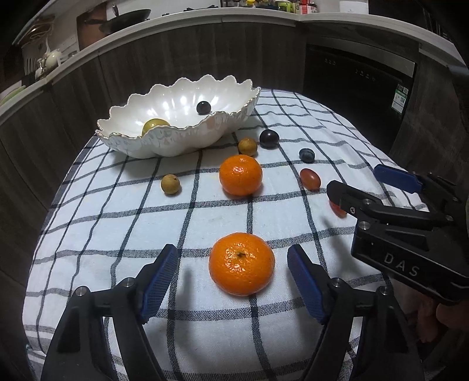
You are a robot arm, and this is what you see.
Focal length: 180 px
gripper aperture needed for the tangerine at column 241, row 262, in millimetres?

44 mm or so.

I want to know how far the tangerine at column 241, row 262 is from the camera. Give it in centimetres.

It's about 10.6 cm away.

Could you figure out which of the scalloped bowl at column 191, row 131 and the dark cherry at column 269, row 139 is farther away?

That would be the dark cherry.

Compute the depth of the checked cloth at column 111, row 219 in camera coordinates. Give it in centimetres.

17.7 cm or so.

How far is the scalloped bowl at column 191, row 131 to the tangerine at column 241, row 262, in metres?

About 0.148 m.

